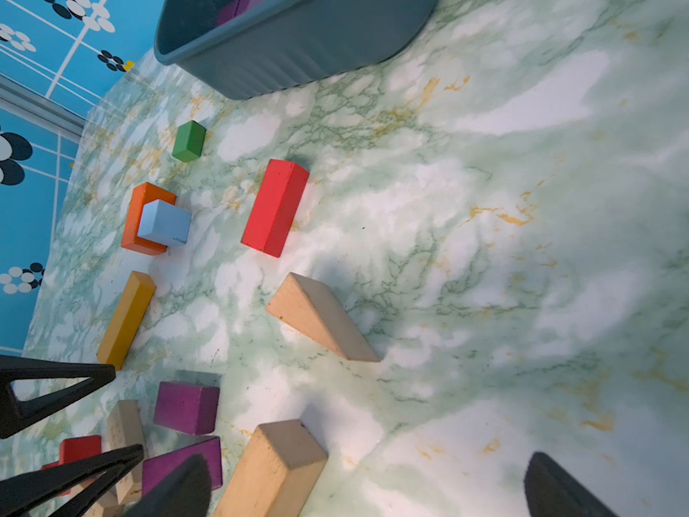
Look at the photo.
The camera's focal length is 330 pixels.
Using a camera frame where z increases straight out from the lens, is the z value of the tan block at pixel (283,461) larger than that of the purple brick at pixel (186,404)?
no
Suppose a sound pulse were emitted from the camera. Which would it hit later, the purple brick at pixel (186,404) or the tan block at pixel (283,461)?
the purple brick
